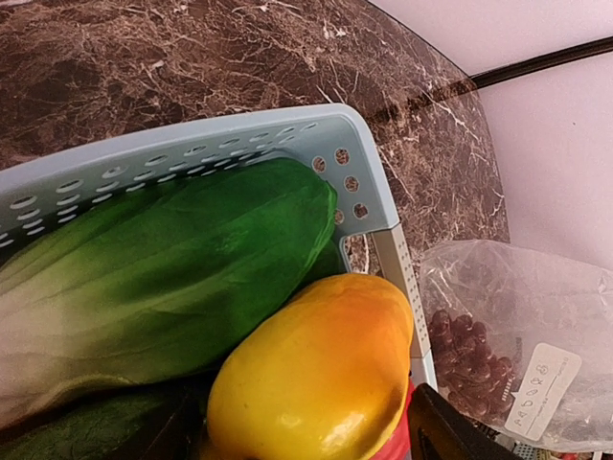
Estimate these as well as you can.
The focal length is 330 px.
Q1. What's the depth of the yellow fruit at pixel column 316, row 374 in this frame? Roughly is fine. Reply in plain English.
A1. Close to 80 millimetres.

Q2. How long would a straight line from the yellow fruit at pixel column 316, row 374 to the label at pixel column 541, row 383 be? Roughly is fine. Reply in plain English.
A2. Around 243 millimetres, point to point.

Q3. Let me know the depth of point column 171, row 245. Roughly is fine. Reply in plain English.
A3. Its depth is about 100 millimetres.

Q4. Which one is closer to the lens, the label at pixel column 541, row 383 or the cabbage at pixel column 192, row 259, in this image? Reply in plain English.
A4. The cabbage is closer to the camera.

Q5. If you measured straight from the cabbage at pixel column 192, row 259 to point column 171, row 245 with a ruler, what would you get? Roughly is fine. Reply in plain English.
A5. Looks like 8 millimetres.

